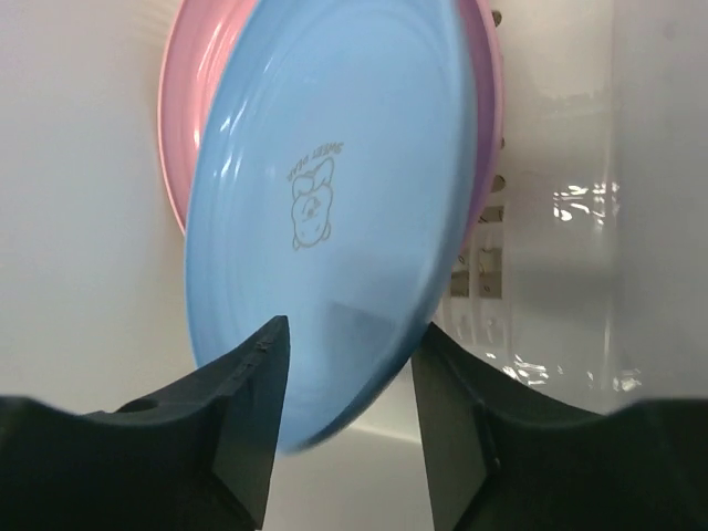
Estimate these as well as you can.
Question: Left/right offset of the plate @ [333, 187] with respect to the end effector? Give it in inches. Return JSON. Positive means right.
Answer: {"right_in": -0.3}

Question: Determine if the end effector, advanced 2 inches along its pointing direction, would still be short of the plate @ [333, 187]. Return JSON.
Answer: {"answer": true}

